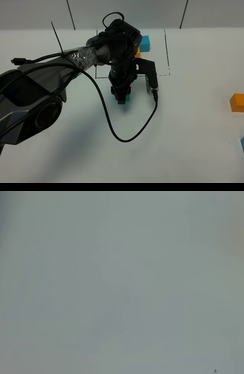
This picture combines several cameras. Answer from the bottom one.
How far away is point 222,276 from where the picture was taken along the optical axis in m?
0.397

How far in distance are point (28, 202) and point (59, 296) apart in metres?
0.096

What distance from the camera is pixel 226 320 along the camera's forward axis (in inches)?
14.87

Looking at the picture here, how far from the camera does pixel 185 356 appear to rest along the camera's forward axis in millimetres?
368

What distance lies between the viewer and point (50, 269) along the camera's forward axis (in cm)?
42.0

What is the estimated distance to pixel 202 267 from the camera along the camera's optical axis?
1.322 ft

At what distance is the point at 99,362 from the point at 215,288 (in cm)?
9.2

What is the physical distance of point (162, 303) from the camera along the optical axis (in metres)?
0.391

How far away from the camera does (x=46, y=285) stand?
1.354ft

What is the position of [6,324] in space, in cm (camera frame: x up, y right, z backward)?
(-2.9, -7.9, -39.9)

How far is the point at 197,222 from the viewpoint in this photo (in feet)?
1.394

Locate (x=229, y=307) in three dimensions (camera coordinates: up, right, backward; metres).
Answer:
(-0.016, 0.070, -0.383)

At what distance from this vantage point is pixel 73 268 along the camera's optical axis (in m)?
0.418

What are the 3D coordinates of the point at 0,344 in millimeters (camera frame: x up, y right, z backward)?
(-41, -81, -392)

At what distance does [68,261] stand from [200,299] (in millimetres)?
101
